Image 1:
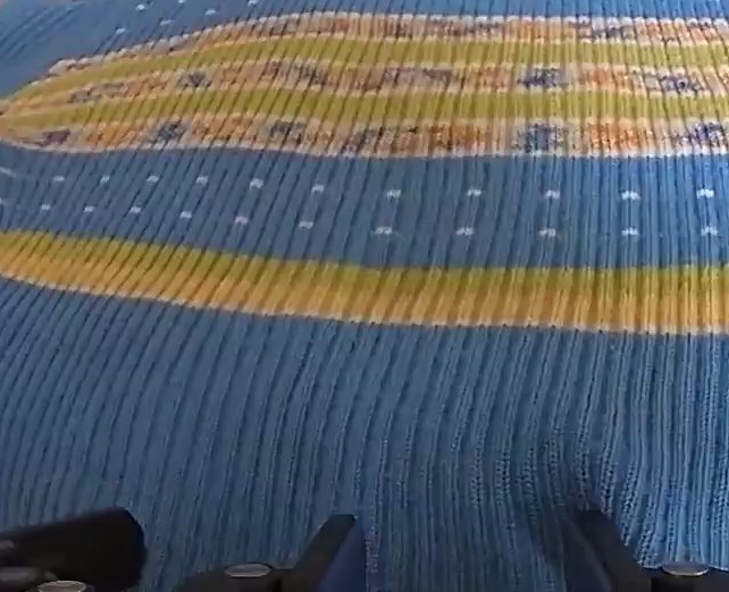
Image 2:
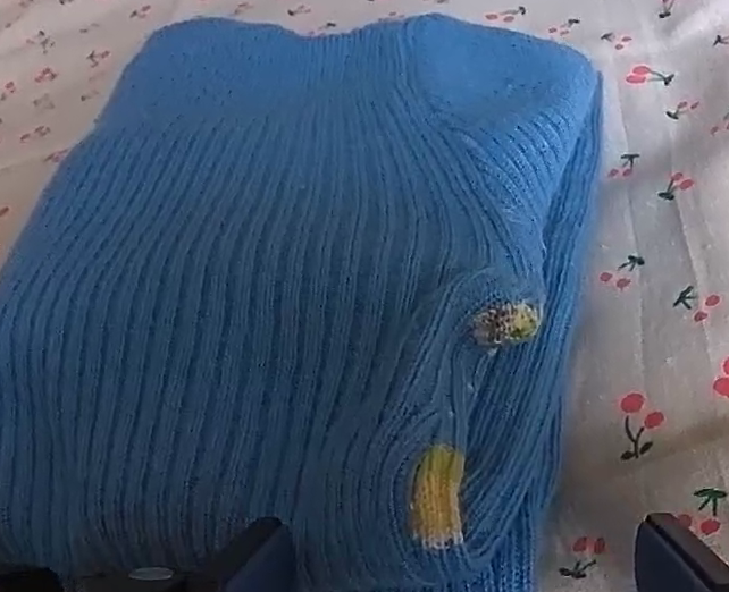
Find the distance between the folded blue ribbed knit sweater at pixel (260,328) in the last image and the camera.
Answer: 7.6 in
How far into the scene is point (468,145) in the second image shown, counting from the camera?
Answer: 8.8 in
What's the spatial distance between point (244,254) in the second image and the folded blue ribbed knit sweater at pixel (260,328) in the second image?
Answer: 1.0 in
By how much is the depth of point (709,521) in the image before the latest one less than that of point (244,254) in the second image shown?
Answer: 2.2 in
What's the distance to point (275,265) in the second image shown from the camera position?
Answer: 8.0 in
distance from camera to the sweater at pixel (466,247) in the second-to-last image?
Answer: 8.9 in
